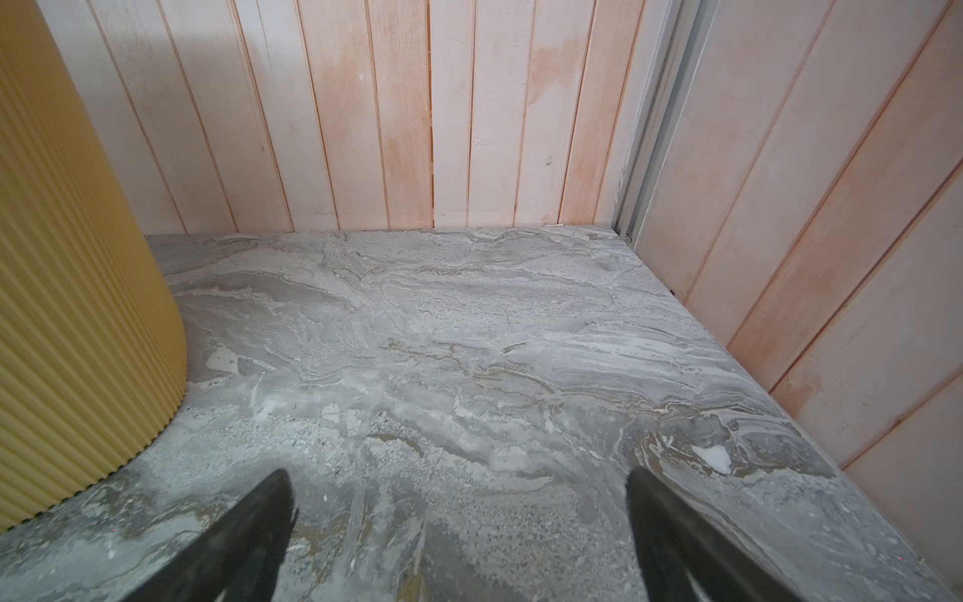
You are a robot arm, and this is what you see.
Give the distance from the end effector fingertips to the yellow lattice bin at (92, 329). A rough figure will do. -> Around 21 centimeters, I'd say.
